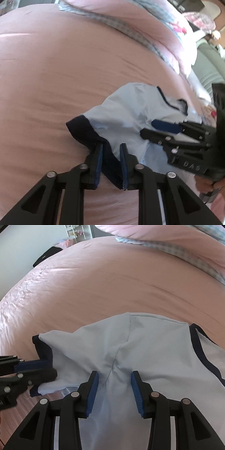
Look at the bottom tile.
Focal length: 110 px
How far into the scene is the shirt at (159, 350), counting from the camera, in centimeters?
14.0 centimeters.
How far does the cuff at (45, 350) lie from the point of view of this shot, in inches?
5.8 inches.
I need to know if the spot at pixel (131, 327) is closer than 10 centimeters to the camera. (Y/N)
N.
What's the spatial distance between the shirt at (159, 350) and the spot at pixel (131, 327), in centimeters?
5.2 centimeters.
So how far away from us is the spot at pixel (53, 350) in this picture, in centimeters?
14.8 centimeters.
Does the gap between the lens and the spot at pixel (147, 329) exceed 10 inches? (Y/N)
N.
